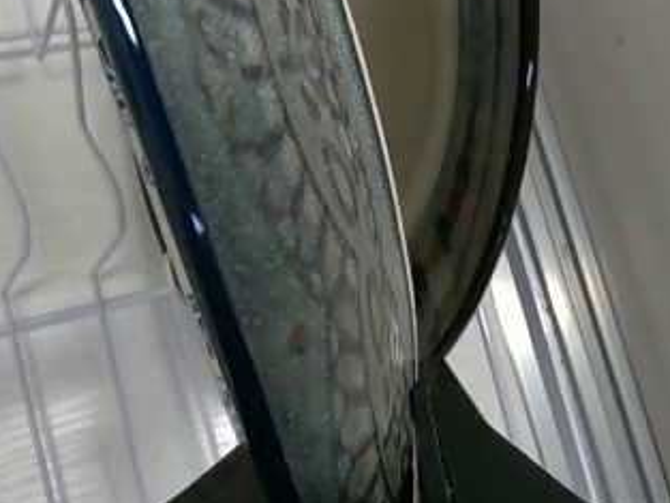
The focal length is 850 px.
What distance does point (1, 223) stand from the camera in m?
0.338

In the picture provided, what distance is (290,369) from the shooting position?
78 mm

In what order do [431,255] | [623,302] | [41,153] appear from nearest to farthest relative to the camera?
[431,255] < [41,153] < [623,302]

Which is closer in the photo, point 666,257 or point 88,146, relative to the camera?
point 88,146

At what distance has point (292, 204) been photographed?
0.083 m

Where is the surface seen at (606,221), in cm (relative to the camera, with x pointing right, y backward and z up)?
(13.7, -41.5, 1.5)

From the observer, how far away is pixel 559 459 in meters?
0.381

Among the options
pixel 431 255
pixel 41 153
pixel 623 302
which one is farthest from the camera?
pixel 623 302

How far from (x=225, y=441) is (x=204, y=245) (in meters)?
0.286

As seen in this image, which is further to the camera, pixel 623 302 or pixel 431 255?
pixel 623 302

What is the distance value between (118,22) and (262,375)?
3.1 cm

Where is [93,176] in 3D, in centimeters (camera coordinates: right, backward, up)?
(-9.8, -35.0, 3.1)

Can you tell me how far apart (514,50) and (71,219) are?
23.1 centimetres

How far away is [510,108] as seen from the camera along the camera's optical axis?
0.166 meters

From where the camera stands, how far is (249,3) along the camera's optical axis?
8.1 centimetres

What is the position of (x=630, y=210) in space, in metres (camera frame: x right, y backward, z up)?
(0.144, -0.402, 0.020)

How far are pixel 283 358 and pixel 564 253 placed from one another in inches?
13.76

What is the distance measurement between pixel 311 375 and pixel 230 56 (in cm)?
3.1

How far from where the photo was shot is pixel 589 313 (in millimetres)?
403

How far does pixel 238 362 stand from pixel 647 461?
14.56 inches

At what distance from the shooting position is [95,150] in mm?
348

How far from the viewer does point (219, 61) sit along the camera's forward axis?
0.074m
